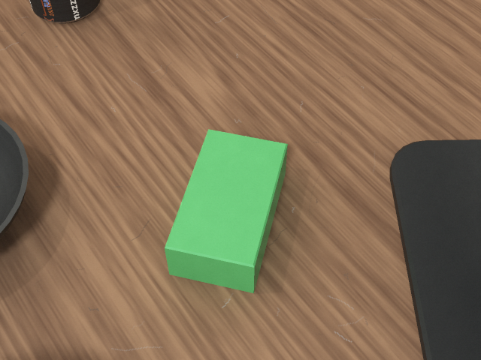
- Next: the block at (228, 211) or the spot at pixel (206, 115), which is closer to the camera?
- The block at (228, 211).
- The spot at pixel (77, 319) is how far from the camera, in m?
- 0.356 m.
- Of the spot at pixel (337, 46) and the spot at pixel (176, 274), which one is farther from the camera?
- The spot at pixel (337, 46).
